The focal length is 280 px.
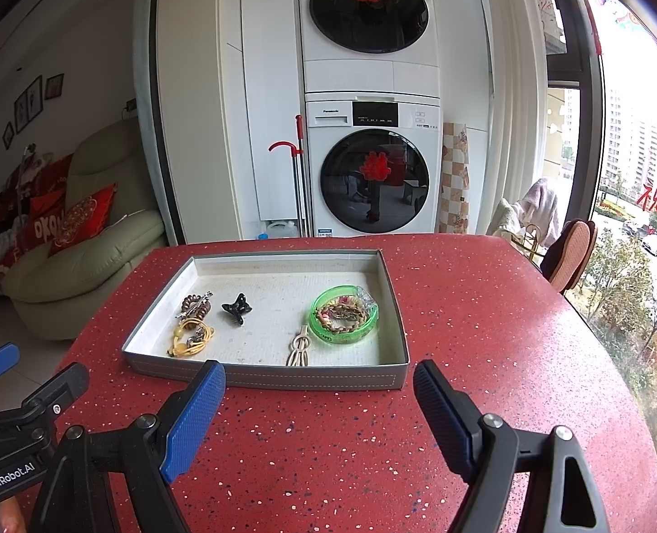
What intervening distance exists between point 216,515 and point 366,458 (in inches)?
4.95

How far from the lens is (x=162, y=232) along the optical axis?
107.2cm

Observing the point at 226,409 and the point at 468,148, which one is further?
the point at 468,148

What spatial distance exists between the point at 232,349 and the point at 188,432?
0.22 m

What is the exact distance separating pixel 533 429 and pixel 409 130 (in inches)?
46.85

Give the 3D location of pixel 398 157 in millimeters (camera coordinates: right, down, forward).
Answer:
(312, -487, 1154)

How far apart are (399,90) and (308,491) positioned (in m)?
1.29

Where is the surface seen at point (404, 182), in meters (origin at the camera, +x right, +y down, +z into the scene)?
(0.350, -0.387, 1.210)

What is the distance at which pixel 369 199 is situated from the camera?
1260mm

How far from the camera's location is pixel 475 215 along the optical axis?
140.3 cm

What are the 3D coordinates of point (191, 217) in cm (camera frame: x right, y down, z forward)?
(-55.1, -20.9, 102.4)

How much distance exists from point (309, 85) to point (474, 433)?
49.41 inches

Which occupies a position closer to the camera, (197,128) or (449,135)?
(197,128)

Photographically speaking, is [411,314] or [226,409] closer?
[226,409]

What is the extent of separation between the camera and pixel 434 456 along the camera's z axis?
6.72 inches

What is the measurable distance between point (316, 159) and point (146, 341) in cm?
107.2

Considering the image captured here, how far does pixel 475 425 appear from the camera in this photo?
2.51 inches

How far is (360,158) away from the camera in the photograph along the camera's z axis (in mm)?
1165

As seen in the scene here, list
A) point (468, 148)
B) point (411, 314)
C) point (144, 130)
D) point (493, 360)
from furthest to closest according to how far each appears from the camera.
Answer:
1. point (468, 148)
2. point (144, 130)
3. point (411, 314)
4. point (493, 360)

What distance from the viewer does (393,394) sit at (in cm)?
22.9

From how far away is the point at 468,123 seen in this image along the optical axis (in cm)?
118.3

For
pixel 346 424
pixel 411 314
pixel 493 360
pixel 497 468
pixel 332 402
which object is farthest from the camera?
pixel 411 314

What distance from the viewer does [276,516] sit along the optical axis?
13.3 cm
